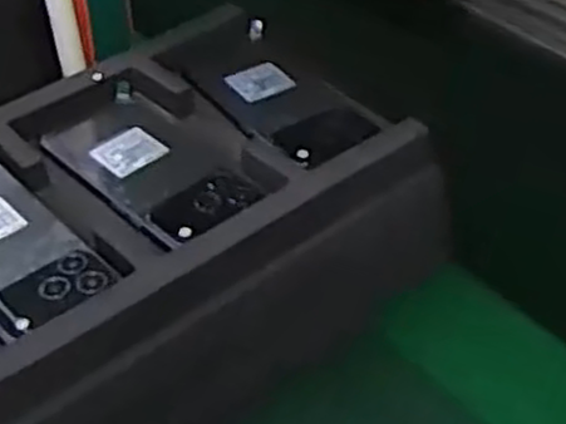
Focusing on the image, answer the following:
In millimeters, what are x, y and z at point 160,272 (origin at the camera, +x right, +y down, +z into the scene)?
(-72, 36, 535)

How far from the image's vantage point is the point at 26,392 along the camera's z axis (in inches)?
19.36

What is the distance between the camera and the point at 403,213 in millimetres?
622

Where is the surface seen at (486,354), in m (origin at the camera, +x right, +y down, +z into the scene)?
(0.142, 0.100, 0.632)

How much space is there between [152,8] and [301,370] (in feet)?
3.77

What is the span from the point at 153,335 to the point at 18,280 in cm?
9.1

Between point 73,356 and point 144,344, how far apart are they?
49 millimetres

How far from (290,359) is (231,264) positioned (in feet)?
0.30

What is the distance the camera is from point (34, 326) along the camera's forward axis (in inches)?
20.55

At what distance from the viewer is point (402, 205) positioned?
0.62m

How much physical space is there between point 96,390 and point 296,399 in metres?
0.15

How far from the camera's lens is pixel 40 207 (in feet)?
2.03

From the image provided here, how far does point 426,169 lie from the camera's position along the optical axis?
62.6cm

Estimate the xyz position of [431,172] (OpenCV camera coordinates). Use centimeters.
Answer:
(10.1, -2.6, 62.9)

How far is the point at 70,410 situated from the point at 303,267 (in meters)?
0.17

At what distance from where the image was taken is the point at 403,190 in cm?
61.8

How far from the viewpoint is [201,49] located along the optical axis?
0.73 meters

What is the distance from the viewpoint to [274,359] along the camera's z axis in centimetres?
60.4
